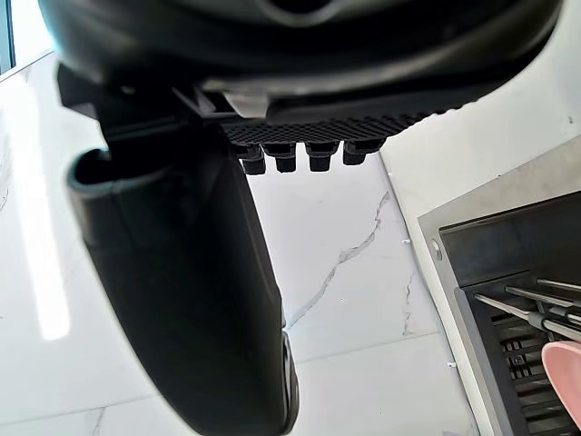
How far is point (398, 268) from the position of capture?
1.482 ft

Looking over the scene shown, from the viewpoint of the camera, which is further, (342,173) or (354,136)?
(342,173)

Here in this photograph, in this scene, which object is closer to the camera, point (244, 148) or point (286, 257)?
point (244, 148)

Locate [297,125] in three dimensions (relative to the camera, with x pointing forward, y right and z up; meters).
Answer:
(0.071, 0.001, 0.025)

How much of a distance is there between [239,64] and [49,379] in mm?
780

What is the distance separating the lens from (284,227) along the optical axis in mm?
500

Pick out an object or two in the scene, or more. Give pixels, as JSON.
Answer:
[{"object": "finely ribbed palm", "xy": [318, 127]}]

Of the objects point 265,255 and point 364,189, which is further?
point 364,189

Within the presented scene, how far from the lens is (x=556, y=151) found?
13.9cm

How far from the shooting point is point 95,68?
0.045 metres

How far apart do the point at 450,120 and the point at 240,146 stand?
24.1cm

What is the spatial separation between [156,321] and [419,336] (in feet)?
1.551

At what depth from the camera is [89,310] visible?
54.4cm

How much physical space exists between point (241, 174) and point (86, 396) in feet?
2.293

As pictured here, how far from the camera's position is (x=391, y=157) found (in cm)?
47.3

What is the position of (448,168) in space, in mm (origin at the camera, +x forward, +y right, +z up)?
(287, 161, 55)

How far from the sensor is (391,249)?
0.457 metres

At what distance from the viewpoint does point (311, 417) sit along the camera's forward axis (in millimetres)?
455
